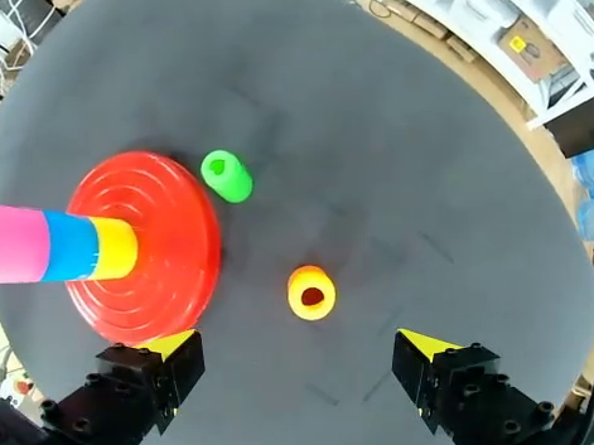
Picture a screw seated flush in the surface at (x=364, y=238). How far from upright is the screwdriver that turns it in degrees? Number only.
0
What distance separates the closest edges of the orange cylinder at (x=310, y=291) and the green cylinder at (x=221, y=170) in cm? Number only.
7
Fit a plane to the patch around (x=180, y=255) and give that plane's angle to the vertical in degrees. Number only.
86
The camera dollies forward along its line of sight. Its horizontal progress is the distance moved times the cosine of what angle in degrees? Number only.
84
